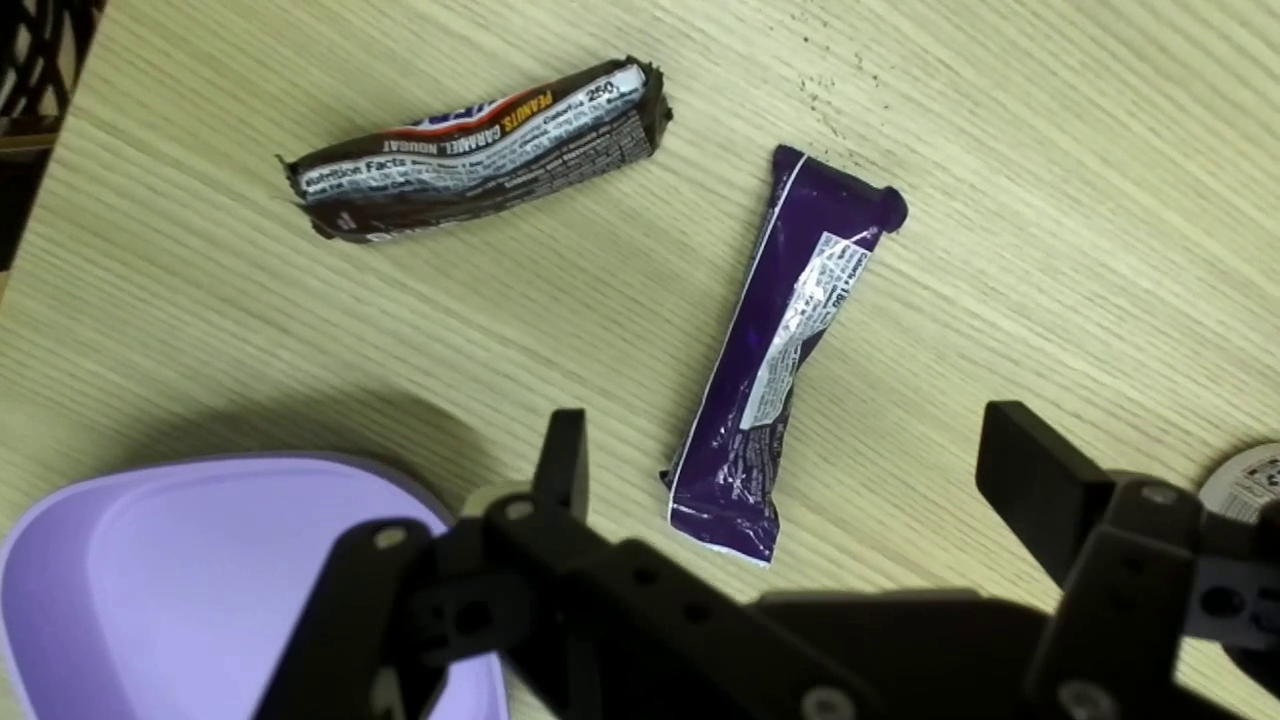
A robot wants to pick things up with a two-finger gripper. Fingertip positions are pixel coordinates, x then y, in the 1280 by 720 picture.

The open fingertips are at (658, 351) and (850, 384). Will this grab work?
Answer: Yes

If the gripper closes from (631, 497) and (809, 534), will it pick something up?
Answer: No

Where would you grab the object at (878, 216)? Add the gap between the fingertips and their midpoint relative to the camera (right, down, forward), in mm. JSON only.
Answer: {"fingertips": [[684, 338], [827, 381]], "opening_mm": 55, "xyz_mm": [40, 3, 264]}

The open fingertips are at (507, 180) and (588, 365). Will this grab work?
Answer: No

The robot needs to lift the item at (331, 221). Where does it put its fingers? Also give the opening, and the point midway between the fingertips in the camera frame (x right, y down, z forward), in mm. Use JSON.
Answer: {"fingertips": [[487, 28], [553, 262]], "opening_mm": 77, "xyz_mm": [-42, -67, 244]}

